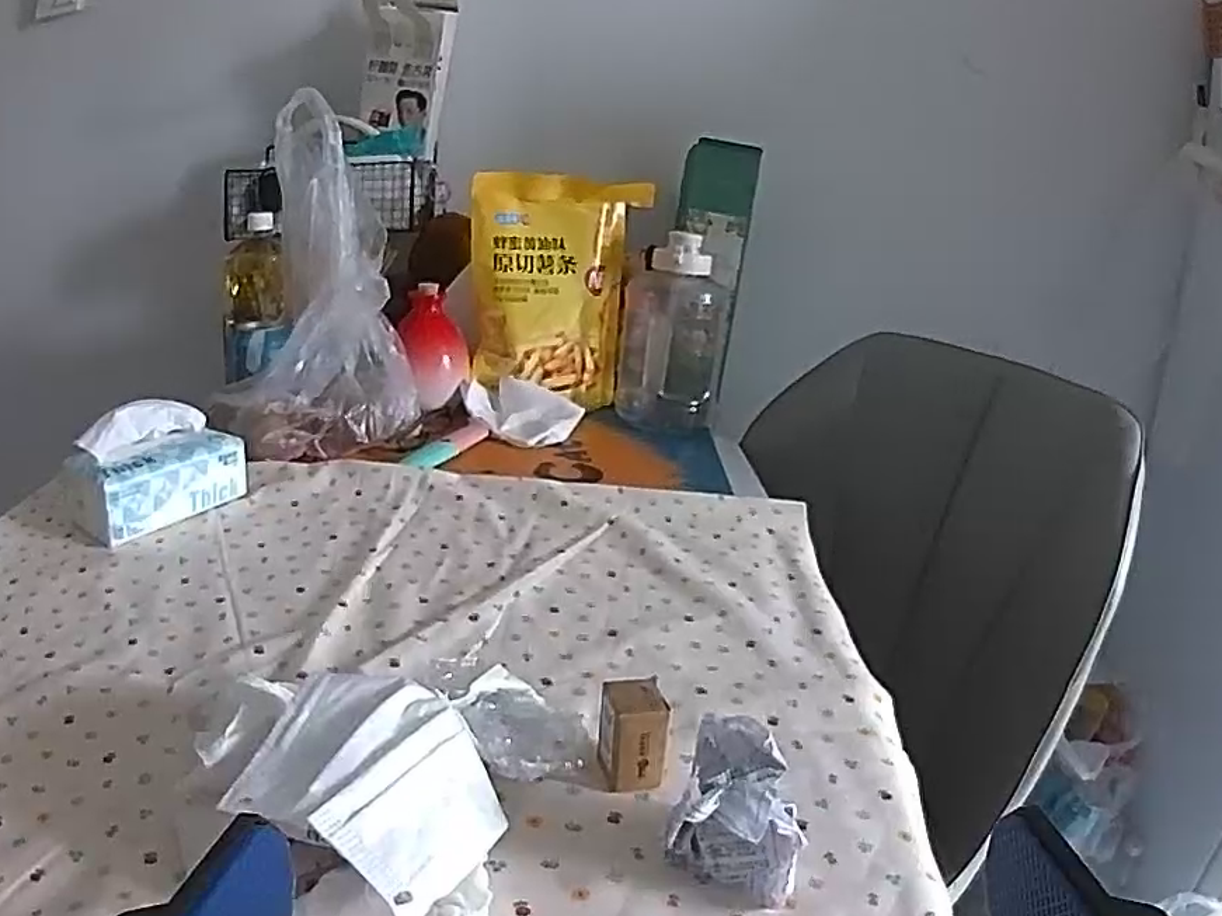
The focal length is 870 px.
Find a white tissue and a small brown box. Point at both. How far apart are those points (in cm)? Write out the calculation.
White tissue: pixel (139, 422), depth ≈ 61.1 cm
Small brown box: pixel (637, 720), depth ≈ 39.7 cm
Difference across the image ≈ 44.6 cm
Depth difference = 61.1 - 39.7 = 21.4 cm
Distance = √(difference across the image² + depth difference²) = √(44.6² + 21.4²) = 49.5 cm
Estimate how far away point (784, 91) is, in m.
1.038
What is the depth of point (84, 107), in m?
0.992
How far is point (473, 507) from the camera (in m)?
0.715
